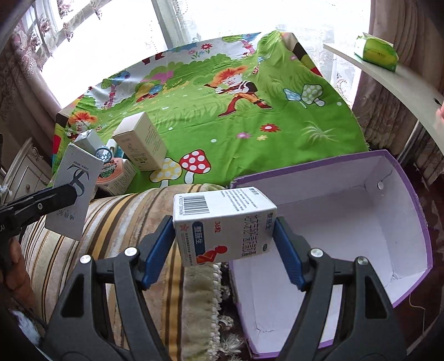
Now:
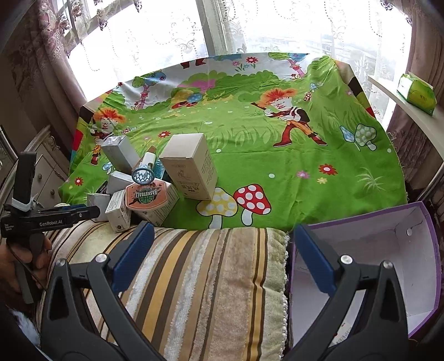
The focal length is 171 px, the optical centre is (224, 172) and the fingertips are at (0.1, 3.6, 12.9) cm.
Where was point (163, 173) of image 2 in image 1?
[123, 154]
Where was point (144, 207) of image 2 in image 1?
[104, 180]
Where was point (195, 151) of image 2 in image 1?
[136, 125]
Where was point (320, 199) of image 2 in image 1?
[258, 154]
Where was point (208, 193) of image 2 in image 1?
[157, 162]
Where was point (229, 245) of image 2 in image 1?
[161, 194]
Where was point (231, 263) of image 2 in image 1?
[157, 207]
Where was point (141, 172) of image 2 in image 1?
[102, 152]
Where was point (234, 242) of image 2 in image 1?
[166, 192]
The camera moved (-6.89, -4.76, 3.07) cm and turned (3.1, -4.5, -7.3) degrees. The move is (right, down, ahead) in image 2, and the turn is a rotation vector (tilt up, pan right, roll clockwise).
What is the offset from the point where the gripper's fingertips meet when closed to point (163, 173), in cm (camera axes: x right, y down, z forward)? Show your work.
Match in image 1: (123, 154)
Lens distortion: too large to triangulate
Estimated depth ≈ 29.6 cm
Right of the camera ≈ -11.1 cm
Down from the camera ≈ 0.2 cm
From the fingertips = (right, down, depth) − fingertips = (-11.1, 0.2, 29.6) − (0.1, 3.6, 12.9) = (-11.2, -3.4, 16.7) cm
Between the fingers? no
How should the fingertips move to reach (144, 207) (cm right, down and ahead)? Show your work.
Match in image 1: (104, 180)
Lens distortion: too large to triangulate
Estimated depth ≈ 22.0 cm
Right of the camera ≈ -11.4 cm
Down from the camera ≈ 4.9 cm
From the fingertips = (right, down, depth) − fingertips = (-11.4, 4.9, 22.0) − (0.1, 3.6, 12.9) = (-11.5, 1.3, 9.1) cm
Between the fingers? no
